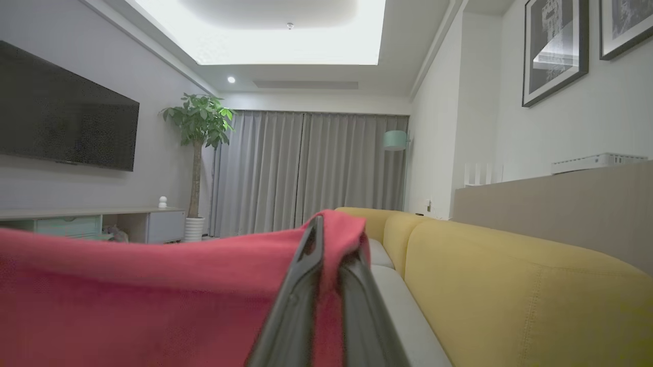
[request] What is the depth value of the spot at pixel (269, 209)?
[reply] Around 385 centimeters.
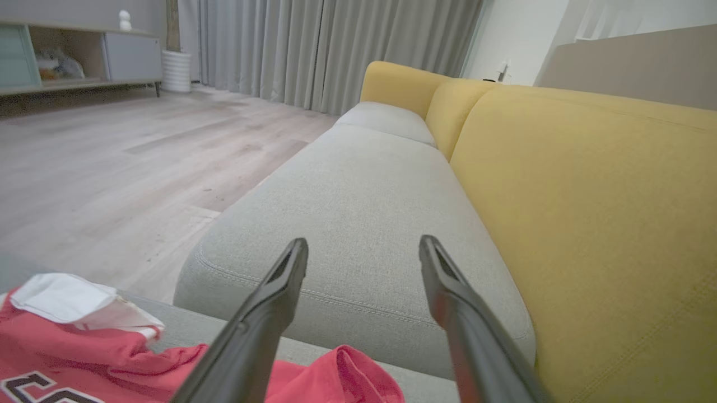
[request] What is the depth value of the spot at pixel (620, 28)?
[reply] Around 108 centimeters.
